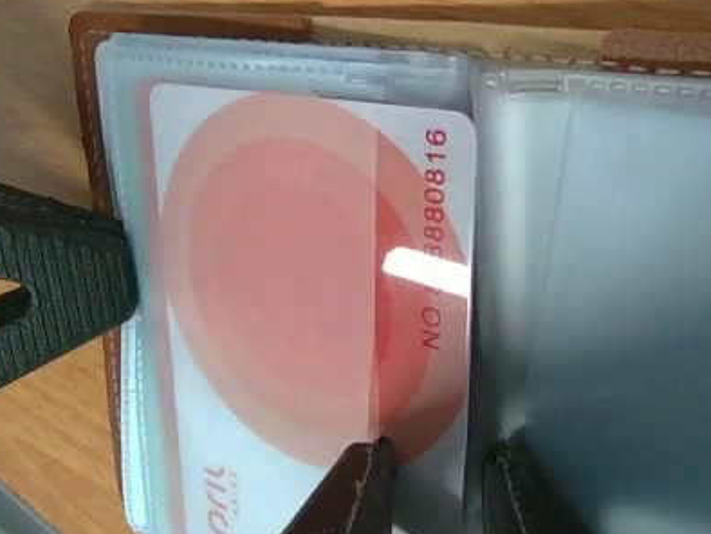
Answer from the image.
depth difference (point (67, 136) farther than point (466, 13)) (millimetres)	63
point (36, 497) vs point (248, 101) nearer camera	point (248, 101)
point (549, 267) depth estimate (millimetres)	77
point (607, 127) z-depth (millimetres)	69
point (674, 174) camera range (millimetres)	67
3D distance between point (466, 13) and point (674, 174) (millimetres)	32
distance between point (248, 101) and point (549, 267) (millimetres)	47
